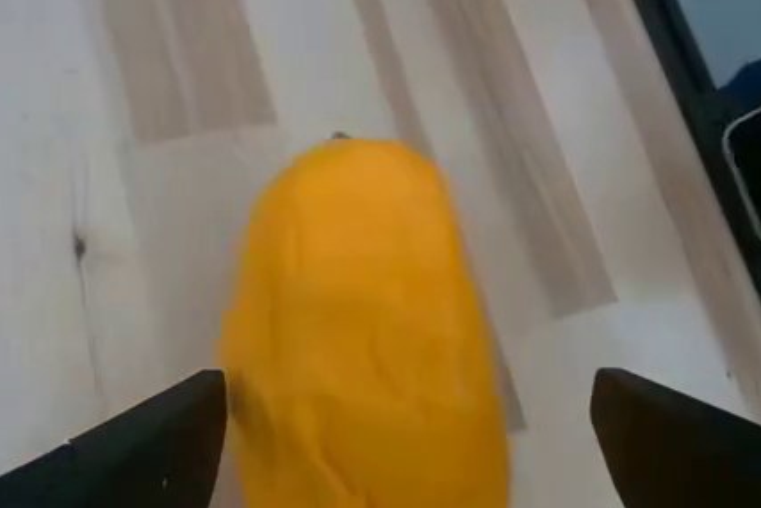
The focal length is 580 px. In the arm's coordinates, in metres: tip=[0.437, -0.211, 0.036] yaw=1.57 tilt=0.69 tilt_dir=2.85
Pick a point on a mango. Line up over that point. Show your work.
Mango: pixel (368, 353)
Where the gripper would land: (420, 395)
Error right in the picture ~ -0.011 m
Error up in the picture ~ 0.008 m
Picture right, in the arm's axes = (cos(yaw), sin(yaw)) = (cos(1.57), sin(1.57)) = (0.001, 1.000)
Picture up, in the arm's axes = (-sin(yaw), cos(yaw)) = (-1.000, 0.001)
Move = error right * picture right + error up * picture up = -0.011 * (0.001, 1.000) + 0.008 * (-1.000, 0.001) = (-0.008, -0.011) m
Goal = tip + move = (0.437, -0.211) + (-0.008, -0.011) = (0.429, -0.222) m
Length of the move = sqrt((-0.008)**2 + (-0.011)**2) = 0.014 m
Lined up to begin with (within 0.02 m)? 0.014 < 0.02, so yes
